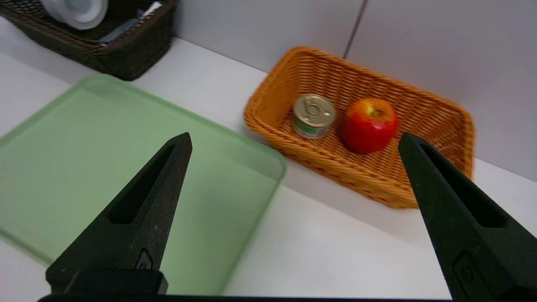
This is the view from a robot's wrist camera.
Please state where the apple is relative to the camera as three numbers (x, y, z) in centimetres, using axes x right, y up, z backward. (13.7, 4.4, -37.4)
